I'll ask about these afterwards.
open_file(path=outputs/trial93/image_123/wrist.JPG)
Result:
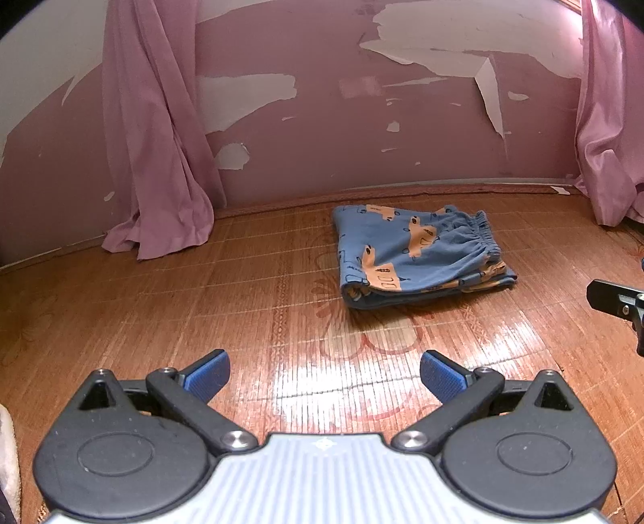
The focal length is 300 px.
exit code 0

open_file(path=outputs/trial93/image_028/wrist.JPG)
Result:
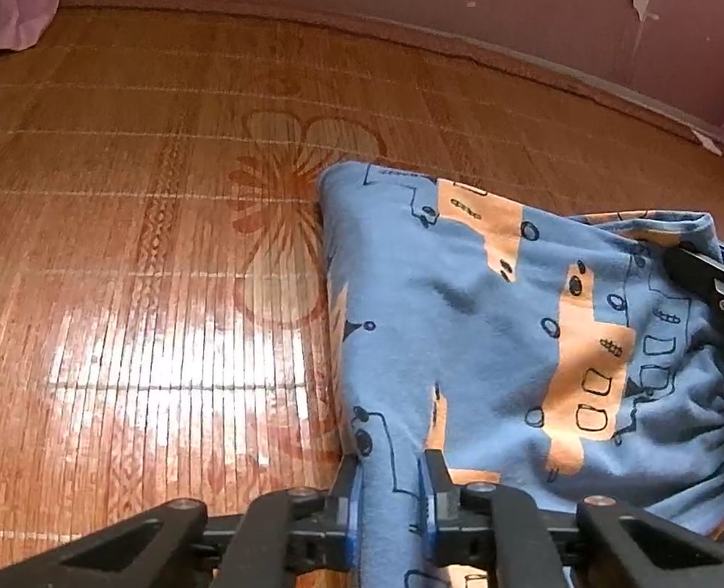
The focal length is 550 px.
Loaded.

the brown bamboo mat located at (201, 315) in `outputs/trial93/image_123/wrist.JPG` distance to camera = 33.6 centimeters
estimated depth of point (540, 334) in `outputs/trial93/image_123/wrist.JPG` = 25.4 centimeters
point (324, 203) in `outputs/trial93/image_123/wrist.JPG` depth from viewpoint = 56.9 centimeters
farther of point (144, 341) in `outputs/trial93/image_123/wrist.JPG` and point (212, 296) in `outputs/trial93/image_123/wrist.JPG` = Point (212, 296) in `outputs/trial93/image_123/wrist.JPG`
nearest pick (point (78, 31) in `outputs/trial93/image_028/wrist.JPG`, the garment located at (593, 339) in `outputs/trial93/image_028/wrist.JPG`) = The garment located at (593, 339) in `outputs/trial93/image_028/wrist.JPG`
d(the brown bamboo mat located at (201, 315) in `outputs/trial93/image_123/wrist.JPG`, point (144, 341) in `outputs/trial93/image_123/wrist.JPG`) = 8.1 centimeters
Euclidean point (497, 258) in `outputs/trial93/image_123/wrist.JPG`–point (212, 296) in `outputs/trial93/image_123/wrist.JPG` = 36.1 centimeters
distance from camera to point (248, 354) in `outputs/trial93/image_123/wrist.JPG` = 27.9 centimeters
